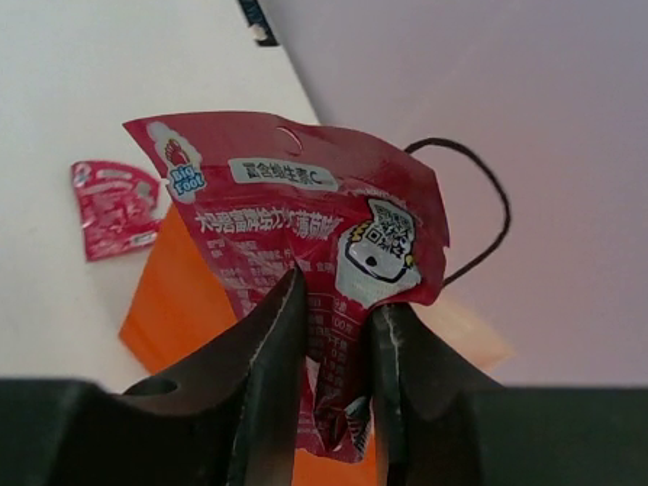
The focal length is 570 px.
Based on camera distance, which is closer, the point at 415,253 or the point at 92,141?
the point at 415,253

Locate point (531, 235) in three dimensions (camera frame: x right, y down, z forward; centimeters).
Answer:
(19.2, -0.7, 51.3)

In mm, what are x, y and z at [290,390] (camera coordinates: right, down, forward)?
(-5, 25, 97)

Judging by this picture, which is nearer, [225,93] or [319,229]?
[319,229]

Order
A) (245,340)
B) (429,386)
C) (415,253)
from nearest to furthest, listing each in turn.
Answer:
(429,386)
(245,340)
(415,253)

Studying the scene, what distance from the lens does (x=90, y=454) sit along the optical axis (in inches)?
1.45

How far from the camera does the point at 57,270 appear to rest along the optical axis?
53.5cm

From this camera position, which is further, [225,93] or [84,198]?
[225,93]

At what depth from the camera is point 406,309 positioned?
11.2cm

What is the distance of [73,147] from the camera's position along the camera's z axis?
59.3 cm

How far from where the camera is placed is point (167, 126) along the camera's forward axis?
14.5cm

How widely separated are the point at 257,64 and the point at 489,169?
36.0 centimetres

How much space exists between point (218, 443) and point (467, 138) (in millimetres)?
536

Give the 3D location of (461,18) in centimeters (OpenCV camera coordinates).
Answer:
(13.0, -21.3, 52.1)

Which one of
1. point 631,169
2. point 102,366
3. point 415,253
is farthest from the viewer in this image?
point 102,366

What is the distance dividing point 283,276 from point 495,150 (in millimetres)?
438

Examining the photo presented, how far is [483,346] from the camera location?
36.1cm

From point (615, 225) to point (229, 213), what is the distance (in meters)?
0.395

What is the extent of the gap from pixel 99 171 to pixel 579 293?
1.541ft

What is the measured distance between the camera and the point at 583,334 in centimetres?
48.6

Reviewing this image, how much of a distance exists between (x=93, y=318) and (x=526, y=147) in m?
0.420

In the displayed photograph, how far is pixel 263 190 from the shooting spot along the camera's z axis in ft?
0.439

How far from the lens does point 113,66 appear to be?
2.147 feet
